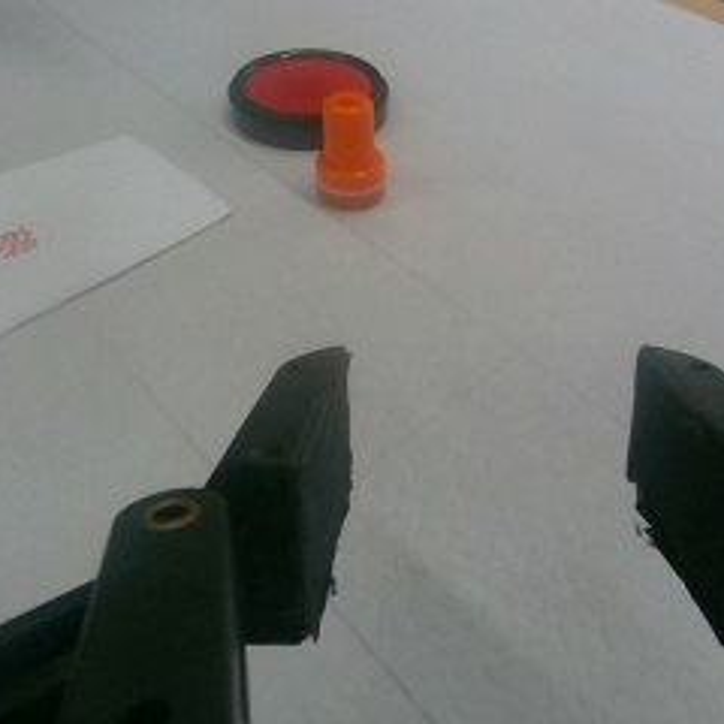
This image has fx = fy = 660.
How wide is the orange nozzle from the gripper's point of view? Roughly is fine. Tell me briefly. The orange nozzle: about 2 cm.
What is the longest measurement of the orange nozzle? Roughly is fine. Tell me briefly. It measures roughly 4 cm.
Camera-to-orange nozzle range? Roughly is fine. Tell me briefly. The depth is 24 cm.
